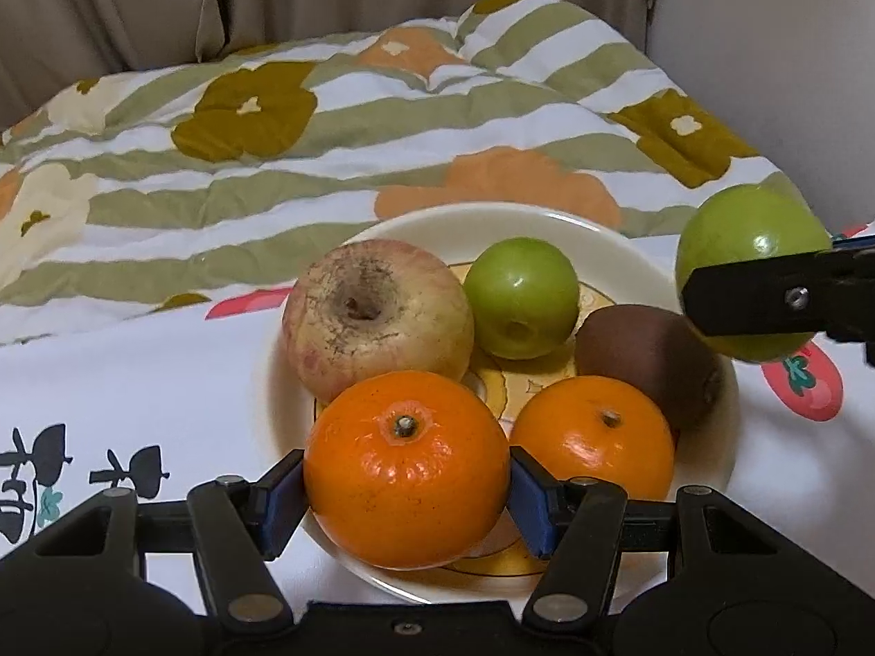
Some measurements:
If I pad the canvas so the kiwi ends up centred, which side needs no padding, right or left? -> Left.
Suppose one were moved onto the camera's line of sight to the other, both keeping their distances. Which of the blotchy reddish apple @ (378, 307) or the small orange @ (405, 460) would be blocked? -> The blotchy reddish apple.
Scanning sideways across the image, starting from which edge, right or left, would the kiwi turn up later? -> Left.
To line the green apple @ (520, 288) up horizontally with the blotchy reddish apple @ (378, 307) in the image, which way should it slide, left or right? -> Left.
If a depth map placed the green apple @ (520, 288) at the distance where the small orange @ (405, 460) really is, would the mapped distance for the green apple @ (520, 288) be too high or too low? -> Too low.
